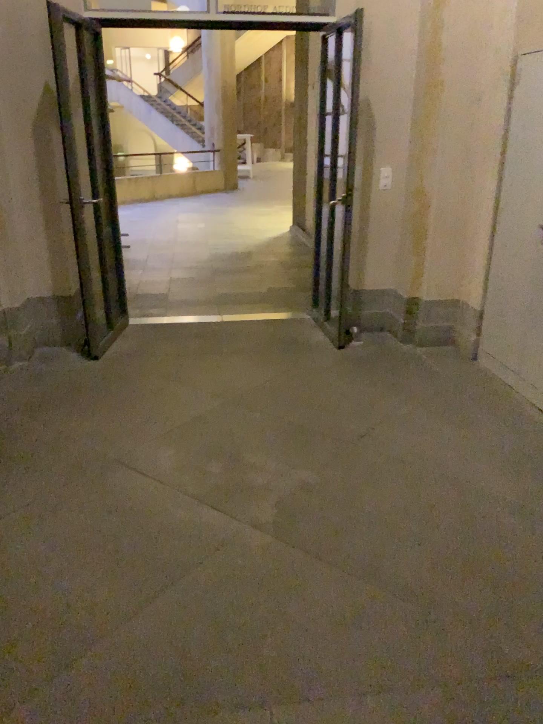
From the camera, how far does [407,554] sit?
2252 millimetres

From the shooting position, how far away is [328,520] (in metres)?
2.45

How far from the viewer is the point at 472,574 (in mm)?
2152

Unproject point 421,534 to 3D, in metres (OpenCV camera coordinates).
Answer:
(0.59, 0.71, 2.36)

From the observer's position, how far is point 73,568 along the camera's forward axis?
7.10 feet

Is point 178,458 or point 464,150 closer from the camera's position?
point 178,458

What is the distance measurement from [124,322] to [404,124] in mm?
2549

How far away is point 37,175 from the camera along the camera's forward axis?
13.6ft

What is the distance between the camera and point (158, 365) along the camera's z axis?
401 cm

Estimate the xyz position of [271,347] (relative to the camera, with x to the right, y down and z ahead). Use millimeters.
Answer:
(8, -44, 4309)

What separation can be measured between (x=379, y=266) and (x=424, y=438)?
69.4 inches

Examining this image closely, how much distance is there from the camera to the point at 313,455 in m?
2.93

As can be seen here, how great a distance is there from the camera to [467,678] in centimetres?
175

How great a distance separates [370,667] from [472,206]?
123 inches

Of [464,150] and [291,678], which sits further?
[464,150]

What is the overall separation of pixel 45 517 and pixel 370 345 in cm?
262

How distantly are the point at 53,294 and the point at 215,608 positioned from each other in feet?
9.58

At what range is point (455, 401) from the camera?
347 cm

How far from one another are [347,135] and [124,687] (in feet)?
12.6

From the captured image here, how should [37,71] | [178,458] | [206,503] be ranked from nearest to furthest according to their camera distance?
[206,503], [178,458], [37,71]

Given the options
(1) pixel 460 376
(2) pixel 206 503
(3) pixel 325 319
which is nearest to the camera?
(2) pixel 206 503

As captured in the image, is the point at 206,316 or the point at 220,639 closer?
the point at 220,639

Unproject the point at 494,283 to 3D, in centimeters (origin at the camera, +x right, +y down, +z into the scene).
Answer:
(142, -45, 380)
